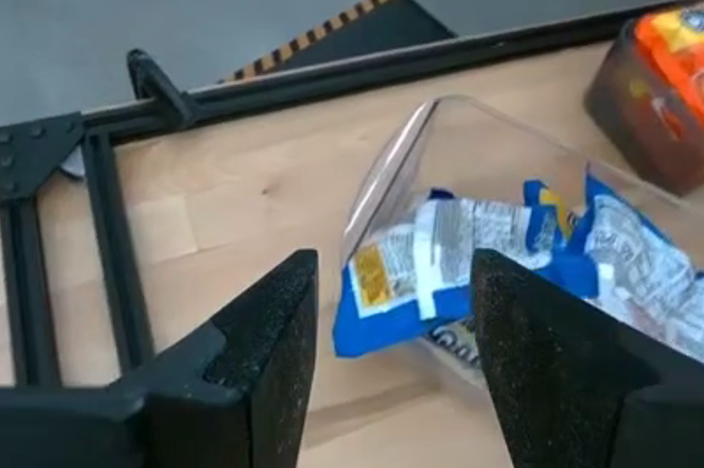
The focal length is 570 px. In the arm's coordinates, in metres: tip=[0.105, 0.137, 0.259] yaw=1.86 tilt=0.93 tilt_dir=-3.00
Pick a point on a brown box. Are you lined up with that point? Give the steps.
Brown box: pixel (652, 122)
Going straight down, the gripper lands at: (275, 448)
Gap right in the image ≈ 0.278 m
Gap up in the image ≈ 0.231 m
Image right, in the arm's axes = (cos(yaw), sin(yaw)) = (cos(1.86), sin(1.86)) = (-0.285, 0.958)
Image up, in the arm's axes = (-sin(yaw), cos(yaw)) = (-0.958, -0.285)
Move = gap right × image right + gap up × image up = 0.278 × (-0.285, 0.958) + 0.231 × (-0.958, -0.285) = (-0.301, 0.200) m
Goal = tip + move = (0.105, 0.137) + (-0.301, 0.200) = (-0.196, 0.337) m
Length of the move = √((-0.301)² + 0.200²) = 0.361 m
Lined up (within 0.02 m)? 0.361 ≥ 0.02, so no
